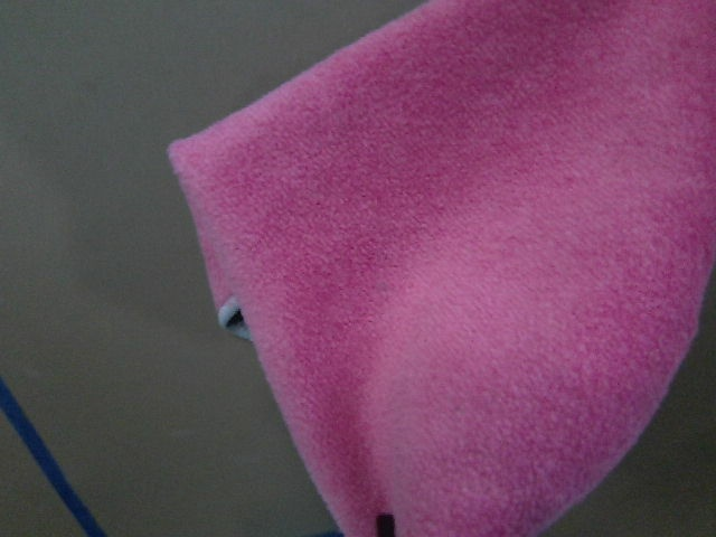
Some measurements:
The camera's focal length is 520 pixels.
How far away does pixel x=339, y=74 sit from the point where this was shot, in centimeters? 16.9
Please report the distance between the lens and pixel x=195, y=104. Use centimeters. 18.4
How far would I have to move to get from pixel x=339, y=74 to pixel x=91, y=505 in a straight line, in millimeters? 243
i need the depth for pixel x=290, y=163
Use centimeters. 17.0
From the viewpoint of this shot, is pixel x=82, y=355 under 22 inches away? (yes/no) yes
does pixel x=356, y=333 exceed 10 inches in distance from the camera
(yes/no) no
